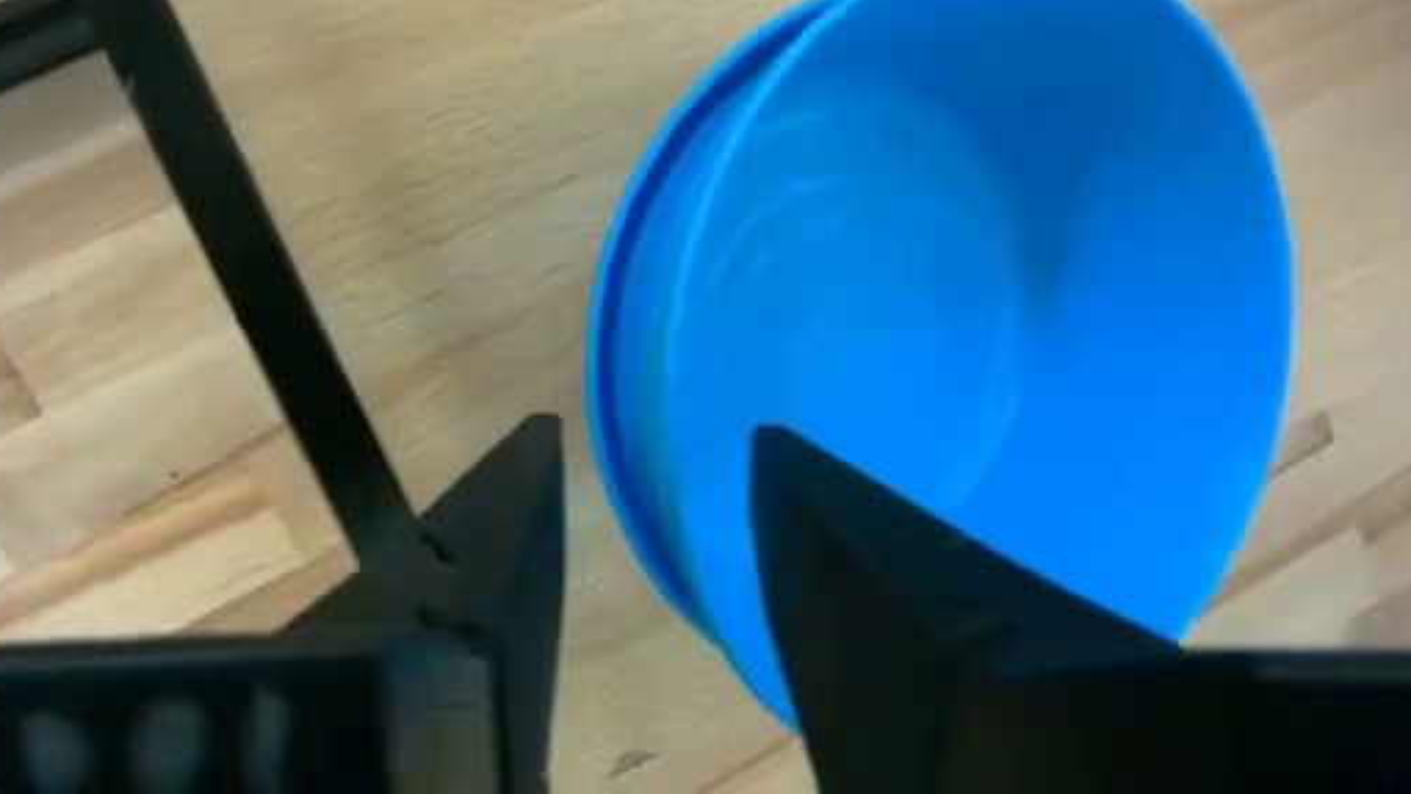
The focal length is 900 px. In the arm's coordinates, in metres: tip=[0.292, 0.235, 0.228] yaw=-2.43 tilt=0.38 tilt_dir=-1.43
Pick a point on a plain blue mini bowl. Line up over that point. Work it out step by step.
Plain blue mini bowl: at (947, 269)
Spot straight below the gripper: (568, 390)
Offset right in the picture ≈ 0.065 m
Offset up in the picture ≈ 0.023 m
Picture right, in the arm's axes = (cos(yaw), sin(yaw)) = (cos(-2.43), sin(-2.43)) = (-0.757, -0.653)
Picture up, in the arm's axes = (-sin(yaw), cos(yaw)) = (0.653, -0.757)
Move = offset right · picture right + offset up · picture up = 0.065 · (-0.757, -0.653) + 0.023 · (0.653, -0.757) = (-0.034, -0.060) m
Target = tip + move = (0.292, 0.235) + (-0.034, -0.060) = (0.258, 0.175) m
Distance to move = √((-0.034)² + (-0.060)²) = 0.069 m
Lined up before moving (within 0.02 m)? 0.069 ≥ 0.02, so no
